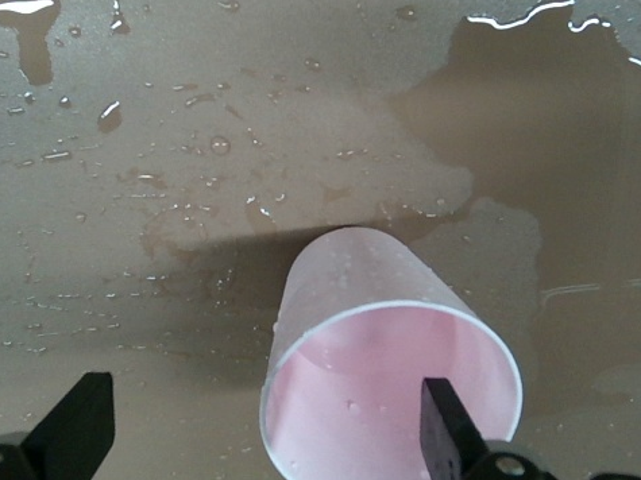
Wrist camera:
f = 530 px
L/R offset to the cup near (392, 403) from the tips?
4.5 centimetres right

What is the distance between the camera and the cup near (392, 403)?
approximately 19.9 centimetres

